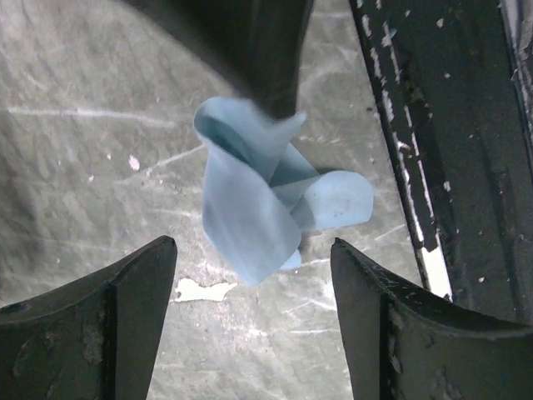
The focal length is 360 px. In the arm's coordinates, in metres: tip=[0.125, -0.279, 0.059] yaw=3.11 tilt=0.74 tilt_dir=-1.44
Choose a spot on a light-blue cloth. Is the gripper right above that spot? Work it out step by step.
Light-blue cloth: pixel (271, 200)
Going straight down, the gripper lands at: (257, 235)
Offset right in the image: about 0.006 m
Offset up in the image: about 0.016 m
Image right, in the arm's axes = (cos(yaw), sin(yaw)) = (cos(3.11), sin(3.11)) = (-1.000, 0.032)
Image up, in the arm's axes = (-sin(yaw), cos(yaw)) = (-0.032, -1.000)
Move = offset right * image right + offset up * image up = 0.006 * (-1.000, 0.032) + 0.016 * (-0.032, -1.000) = (-0.007, -0.016) m
Goal = tip + move = (0.125, -0.279) + (-0.007, -0.016) = (0.118, -0.295) m
Length of the move = sqrt((-0.007)^2 + (-0.016)^2) = 0.017 m
Lined up (within 0.02 m)? 0.017 < 0.02, so yes
